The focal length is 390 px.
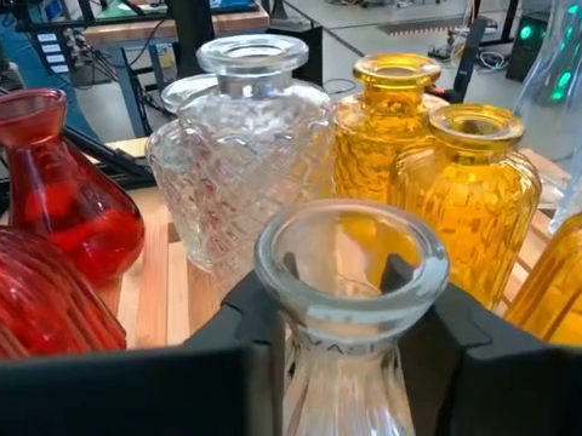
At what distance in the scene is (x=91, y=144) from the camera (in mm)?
577

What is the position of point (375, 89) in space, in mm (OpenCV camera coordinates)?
(45, -69, 209)

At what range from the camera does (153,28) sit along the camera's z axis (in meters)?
1.74

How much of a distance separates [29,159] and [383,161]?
0.19m

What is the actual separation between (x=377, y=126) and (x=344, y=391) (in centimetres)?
16.3

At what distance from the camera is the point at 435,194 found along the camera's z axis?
0.541 feet

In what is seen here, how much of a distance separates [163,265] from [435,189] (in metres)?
0.38

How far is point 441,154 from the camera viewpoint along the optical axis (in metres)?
0.17

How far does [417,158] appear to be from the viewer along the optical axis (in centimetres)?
18.2

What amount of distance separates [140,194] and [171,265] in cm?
18.2

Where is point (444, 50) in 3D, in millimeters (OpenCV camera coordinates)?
(1354, -1480, 3408)

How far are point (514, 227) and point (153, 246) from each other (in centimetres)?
43.4

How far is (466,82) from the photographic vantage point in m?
1.60

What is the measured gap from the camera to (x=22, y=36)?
1.70 meters

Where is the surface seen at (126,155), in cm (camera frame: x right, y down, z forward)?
(-25.2, -9.6, 60.8)

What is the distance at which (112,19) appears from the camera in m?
1.76

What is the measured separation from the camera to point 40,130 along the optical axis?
0.660ft
